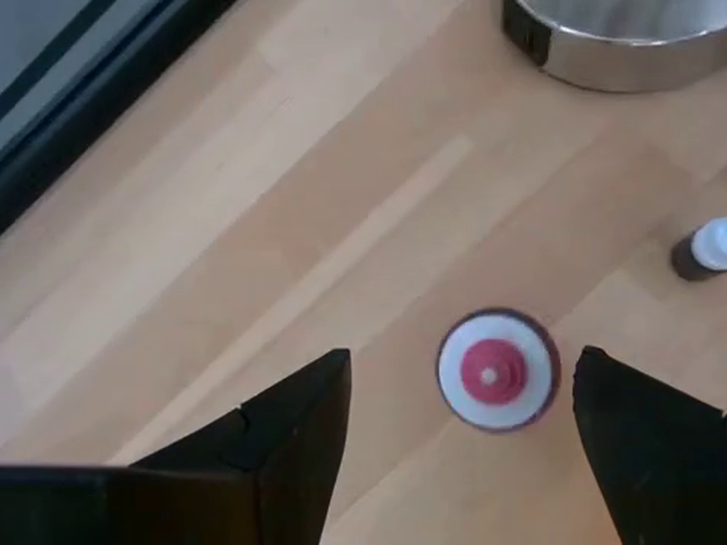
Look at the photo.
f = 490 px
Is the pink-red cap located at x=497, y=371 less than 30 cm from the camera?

Yes.

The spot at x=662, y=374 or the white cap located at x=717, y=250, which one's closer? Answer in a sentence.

It's the white cap located at x=717, y=250.

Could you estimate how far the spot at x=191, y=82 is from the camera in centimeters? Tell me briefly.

Depth: 28.1 cm.

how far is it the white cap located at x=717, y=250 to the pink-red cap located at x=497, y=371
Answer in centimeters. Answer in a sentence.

My estimate is 9.7 cm.

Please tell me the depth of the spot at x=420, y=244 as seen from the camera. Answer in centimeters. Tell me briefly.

Somewhere near 23.1 cm.

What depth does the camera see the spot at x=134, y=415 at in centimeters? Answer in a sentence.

It's 26.1 cm away.

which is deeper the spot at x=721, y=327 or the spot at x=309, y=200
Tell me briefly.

Probably the spot at x=309, y=200.

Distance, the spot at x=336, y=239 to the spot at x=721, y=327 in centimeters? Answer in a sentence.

The distance is about 17.3 cm.

